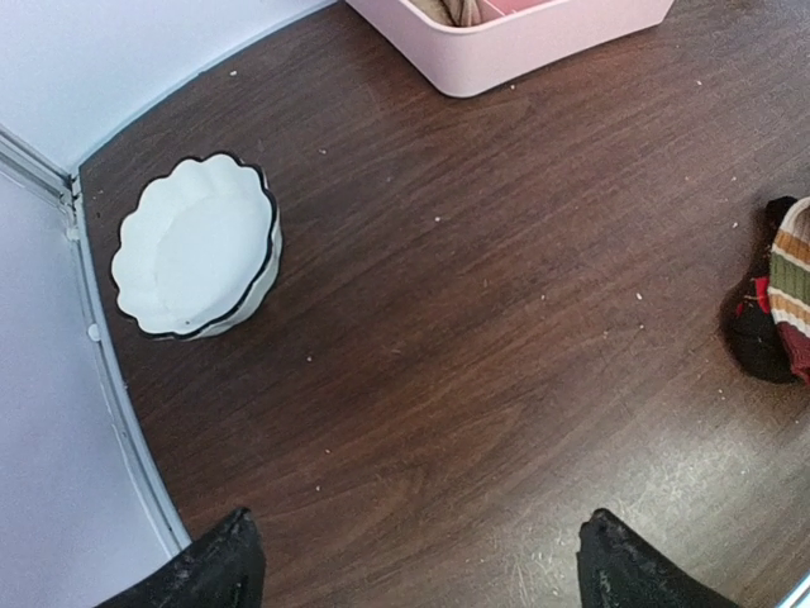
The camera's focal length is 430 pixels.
Question: Is more or less of the striped cream-orange-green fabric sock near (789, 291) found on the photo's left half than on its right half?
Answer: Less

Question: With pixel x increasing to the right, is the image centre's x minus the striped cream-orange-green fabric sock near (789, 291)'s x-coordinate positive or negative?
Answer: Negative

